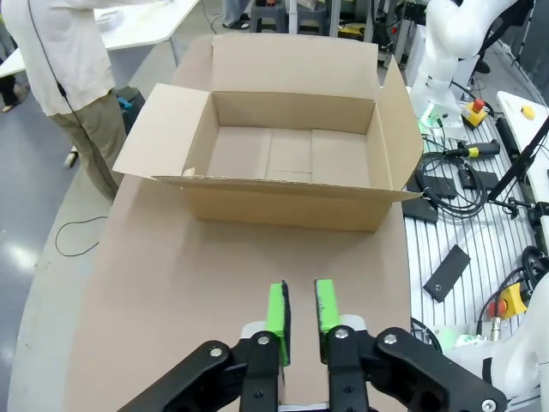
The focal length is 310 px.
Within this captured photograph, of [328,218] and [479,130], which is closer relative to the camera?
[328,218]

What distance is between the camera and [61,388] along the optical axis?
3.633 ft

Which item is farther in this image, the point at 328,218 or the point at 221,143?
the point at 221,143

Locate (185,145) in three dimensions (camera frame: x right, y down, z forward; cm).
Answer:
(-15.7, -11.6, 53.9)

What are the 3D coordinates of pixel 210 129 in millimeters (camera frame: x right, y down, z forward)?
(-135, -173, 648)

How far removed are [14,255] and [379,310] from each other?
81.78 inches

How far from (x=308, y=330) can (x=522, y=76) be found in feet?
12.385

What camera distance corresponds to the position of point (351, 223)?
1.773 ft

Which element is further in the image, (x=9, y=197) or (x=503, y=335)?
(x=9, y=197)

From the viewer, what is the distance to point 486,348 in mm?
432

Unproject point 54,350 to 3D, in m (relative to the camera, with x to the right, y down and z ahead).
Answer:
(-1.131, 0.729, 1.208)

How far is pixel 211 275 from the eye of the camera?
0.526 m

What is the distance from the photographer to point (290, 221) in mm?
557

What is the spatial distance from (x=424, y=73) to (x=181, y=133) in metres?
0.704

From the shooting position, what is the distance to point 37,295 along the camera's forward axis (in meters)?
1.354

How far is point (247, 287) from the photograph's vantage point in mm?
515

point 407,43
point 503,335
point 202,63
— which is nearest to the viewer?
point 503,335

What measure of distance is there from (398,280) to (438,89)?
61.6 centimetres

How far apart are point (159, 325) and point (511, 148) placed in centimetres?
166.0

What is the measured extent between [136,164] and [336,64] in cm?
42.6

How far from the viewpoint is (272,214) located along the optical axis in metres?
0.538

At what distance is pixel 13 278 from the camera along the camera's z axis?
1.394 m

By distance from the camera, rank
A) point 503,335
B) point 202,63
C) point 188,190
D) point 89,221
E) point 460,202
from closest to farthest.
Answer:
point 188,190
point 503,335
point 460,202
point 202,63
point 89,221
